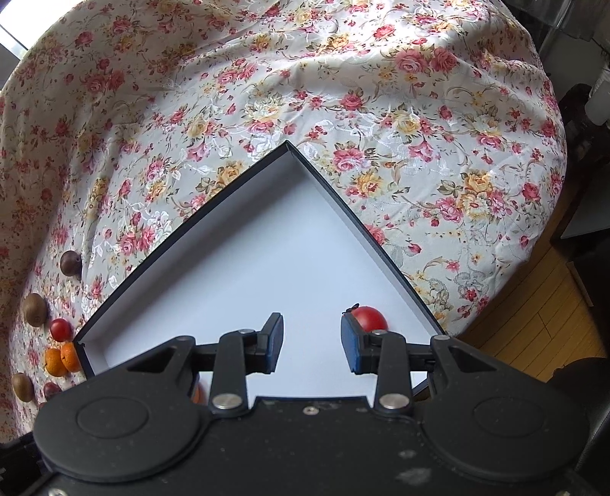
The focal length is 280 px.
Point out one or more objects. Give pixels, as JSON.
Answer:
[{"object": "cherry tomato", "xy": [368, 318]}]

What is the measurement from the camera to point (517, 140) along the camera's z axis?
0.749ft

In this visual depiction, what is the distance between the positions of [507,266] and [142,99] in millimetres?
490

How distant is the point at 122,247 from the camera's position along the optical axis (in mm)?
282

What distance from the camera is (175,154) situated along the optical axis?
291 mm

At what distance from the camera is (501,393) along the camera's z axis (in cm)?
5.1

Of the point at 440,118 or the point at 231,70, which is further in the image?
the point at 231,70

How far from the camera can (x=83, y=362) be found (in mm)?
225

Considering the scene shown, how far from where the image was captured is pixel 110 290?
10.80 inches

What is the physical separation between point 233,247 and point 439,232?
183 mm

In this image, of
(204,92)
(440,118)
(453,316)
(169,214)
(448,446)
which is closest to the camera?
(448,446)

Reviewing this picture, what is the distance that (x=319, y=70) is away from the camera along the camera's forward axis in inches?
9.85

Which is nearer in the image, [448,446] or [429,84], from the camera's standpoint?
[448,446]

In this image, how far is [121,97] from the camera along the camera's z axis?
0.942 ft

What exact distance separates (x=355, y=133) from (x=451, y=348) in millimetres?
227

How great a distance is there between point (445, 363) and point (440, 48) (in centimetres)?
26.2

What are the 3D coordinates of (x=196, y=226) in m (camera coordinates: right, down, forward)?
(-0.102, -0.021, 0.234)

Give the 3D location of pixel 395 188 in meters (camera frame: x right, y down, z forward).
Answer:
(0.073, -0.055, 0.240)
